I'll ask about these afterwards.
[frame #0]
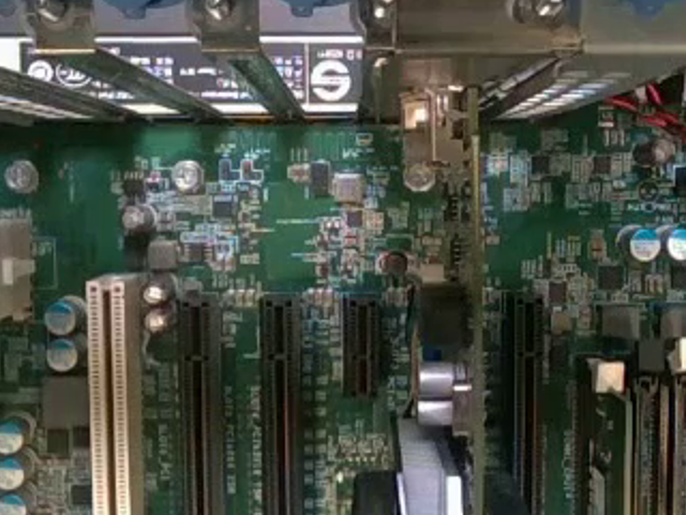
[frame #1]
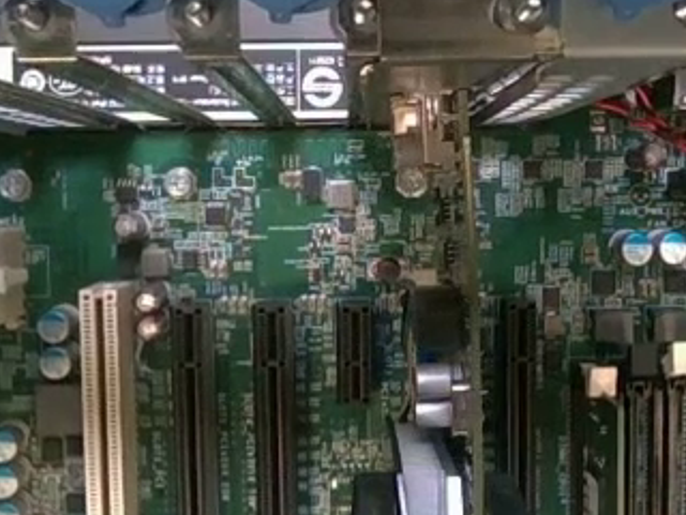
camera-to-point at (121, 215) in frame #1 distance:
214 mm
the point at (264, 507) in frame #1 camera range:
219 mm
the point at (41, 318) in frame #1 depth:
216 mm
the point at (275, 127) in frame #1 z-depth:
213 mm
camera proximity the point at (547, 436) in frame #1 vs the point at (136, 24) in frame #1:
the point at (136, 24) in frame #1
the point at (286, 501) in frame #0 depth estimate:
219 mm
